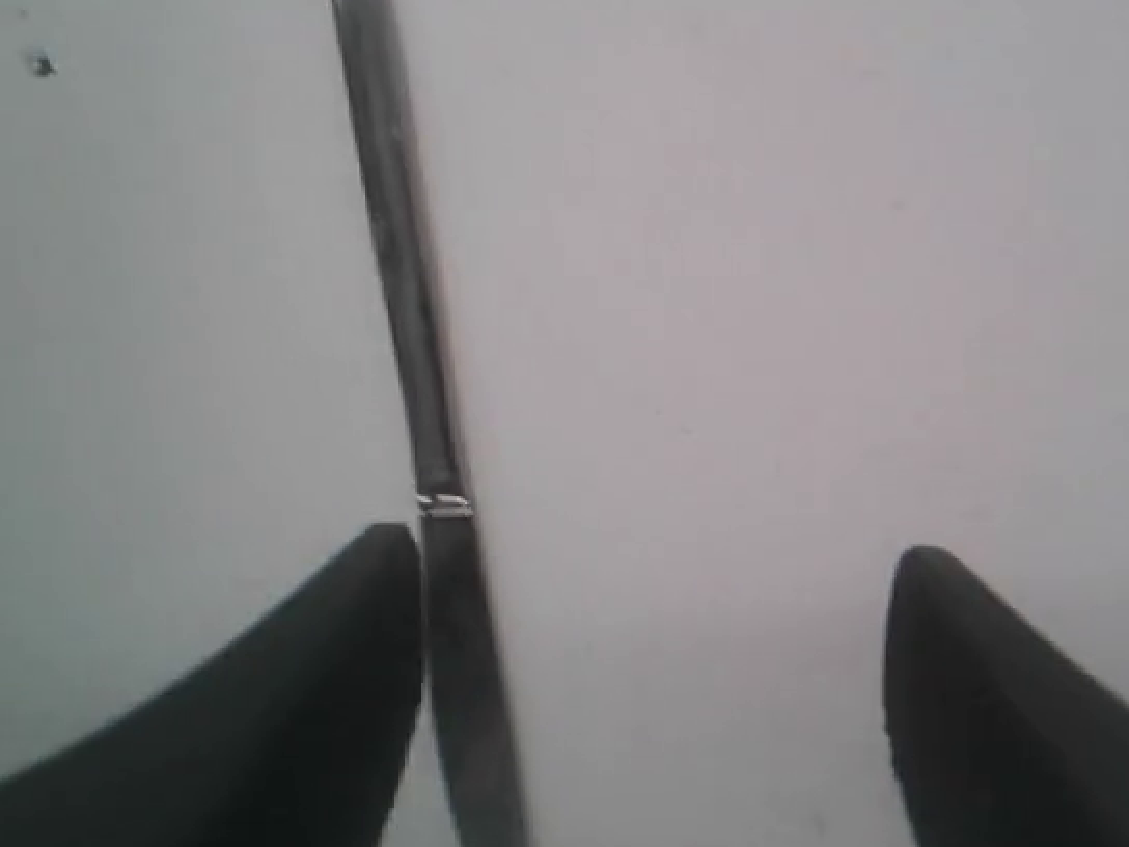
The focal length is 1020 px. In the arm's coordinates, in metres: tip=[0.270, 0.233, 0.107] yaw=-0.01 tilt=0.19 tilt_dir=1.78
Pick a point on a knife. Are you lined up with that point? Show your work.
Knife: pixel (428, 445)
Going straight down, the gripper lands at: (672, 461)
Error right in the image ≈ -0.053 m
Error up in the image ≈ 0.002 m
Image right, in the arm's axes = (cos(yaw), sin(yaw)) = (cos(-0.01), sin(-0.01)) = (1.000, -0.010)
Image up, in the arm's axes = (-sin(yaw), cos(yaw)) = (0.010, 1.000)
Move = error right × image right + error up × image up = -0.053 × (1.000, -0.010) + 0.002 × (0.010, 1.000) = (-0.053, 0.003) m
New position = tip + move = (0.270, 0.233) + (-0.053, 0.003) = (0.217, 0.236) m
Distance to move = √((-0.053)² + 0.003²) = 0.053 m
Lined up (within 0.02 m)? 0.053 ≥ 0.02, so no
